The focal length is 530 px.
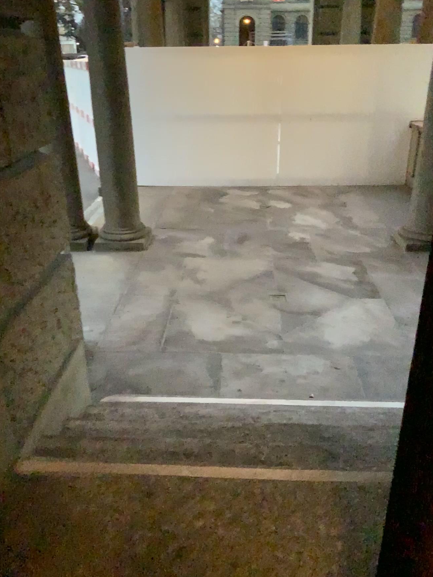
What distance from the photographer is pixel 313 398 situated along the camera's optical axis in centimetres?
347

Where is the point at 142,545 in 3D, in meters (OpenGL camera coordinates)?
(-0.23, -0.79, -1.65)

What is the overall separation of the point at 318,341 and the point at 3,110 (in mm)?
3010

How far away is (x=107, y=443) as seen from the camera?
7.55 ft

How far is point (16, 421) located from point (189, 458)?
2.28 ft

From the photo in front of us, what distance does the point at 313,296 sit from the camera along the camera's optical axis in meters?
4.91

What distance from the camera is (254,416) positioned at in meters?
2.92

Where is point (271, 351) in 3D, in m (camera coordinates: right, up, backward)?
(0.43, -0.49, -4.13)

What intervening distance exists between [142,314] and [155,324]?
212mm

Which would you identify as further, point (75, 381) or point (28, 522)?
point (75, 381)

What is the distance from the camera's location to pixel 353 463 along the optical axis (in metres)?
2.12

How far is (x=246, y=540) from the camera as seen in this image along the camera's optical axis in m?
1.67

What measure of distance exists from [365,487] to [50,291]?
159 centimetres

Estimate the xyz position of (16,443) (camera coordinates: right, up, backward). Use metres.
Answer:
(-0.77, -0.60, -2.05)

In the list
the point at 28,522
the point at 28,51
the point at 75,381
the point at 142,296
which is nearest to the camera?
the point at 28,522

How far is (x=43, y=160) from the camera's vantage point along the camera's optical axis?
7.64ft

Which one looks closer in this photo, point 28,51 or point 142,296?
point 28,51

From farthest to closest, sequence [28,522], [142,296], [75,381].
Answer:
[142,296]
[75,381]
[28,522]

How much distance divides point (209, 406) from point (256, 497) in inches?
53.5

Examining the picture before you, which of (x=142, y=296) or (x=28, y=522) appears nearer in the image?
(x=28, y=522)

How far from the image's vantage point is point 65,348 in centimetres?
263

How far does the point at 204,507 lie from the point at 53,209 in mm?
1471

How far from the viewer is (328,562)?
5.24 ft
